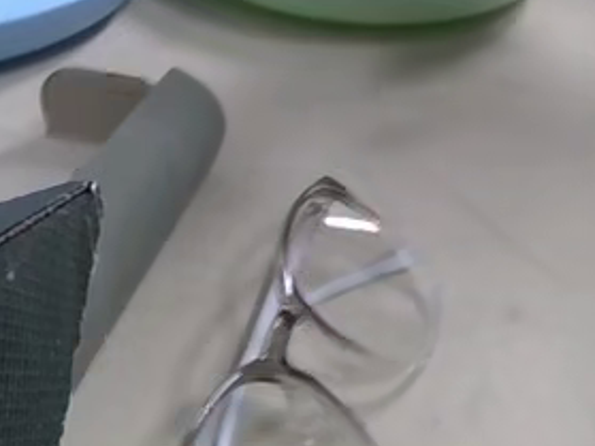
1. How much distance lies between point column 344, row 137 and point column 335, row 139, point to point? Measure in centimetres.
0.4
2. I want to know how far point column 446, row 374 is from the camera. Measure in centimetres.
20.5
3. Is the distance from the camera to point column 291, row 308 greater than the distance to point column 286, row 62? Return a boolean.
false
4. What's the camera's distance to point column 344, row 137? Measure in centimetres.
28.6
5. Between point column 205, row 423 and point column 453, row 289, which is nearer the lens?
point column 205, row 423
6. Compute the depth of point column 335, row 139 in camera coordinates. Measure in centimetres.
28.5
